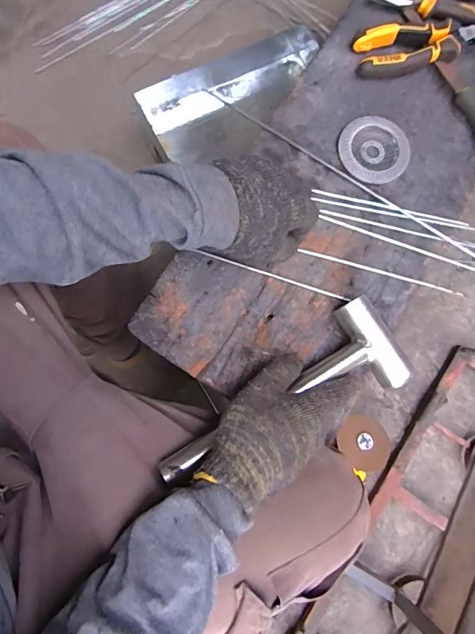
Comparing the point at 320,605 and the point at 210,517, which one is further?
the point at 320,605

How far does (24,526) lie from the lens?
14.42 inches

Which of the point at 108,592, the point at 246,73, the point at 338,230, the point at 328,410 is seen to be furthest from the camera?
the point at 246,73

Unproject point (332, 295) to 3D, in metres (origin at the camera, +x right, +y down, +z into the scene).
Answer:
(0.104, -0.024, 0.450)

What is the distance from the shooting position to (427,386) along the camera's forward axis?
2.743 feet

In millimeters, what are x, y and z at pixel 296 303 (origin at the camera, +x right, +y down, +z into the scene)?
(64, -15, 448)

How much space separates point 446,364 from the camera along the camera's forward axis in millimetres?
834

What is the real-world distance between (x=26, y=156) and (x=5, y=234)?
0.06m

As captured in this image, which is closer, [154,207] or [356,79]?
[154,207]

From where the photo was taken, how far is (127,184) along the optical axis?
0.30 meters

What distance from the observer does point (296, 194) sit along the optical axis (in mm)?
364

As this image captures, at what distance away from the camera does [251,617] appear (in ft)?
1.10

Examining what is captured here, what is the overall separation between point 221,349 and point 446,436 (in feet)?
1.99

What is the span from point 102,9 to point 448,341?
1088mm

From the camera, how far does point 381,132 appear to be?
0.48m

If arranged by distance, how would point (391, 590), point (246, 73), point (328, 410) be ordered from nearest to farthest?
point (328, 410) → point (391, 590) → point (246, 73)

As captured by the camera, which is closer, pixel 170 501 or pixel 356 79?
pixel 170 501

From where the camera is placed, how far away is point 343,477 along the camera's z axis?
0.38 m

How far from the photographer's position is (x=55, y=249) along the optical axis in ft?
0.99

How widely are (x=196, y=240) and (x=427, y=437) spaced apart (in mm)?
709

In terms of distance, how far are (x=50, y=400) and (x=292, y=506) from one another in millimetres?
233

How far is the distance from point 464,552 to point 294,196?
633mm

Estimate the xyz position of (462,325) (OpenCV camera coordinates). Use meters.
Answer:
(0.473, 0.018, 0.862)
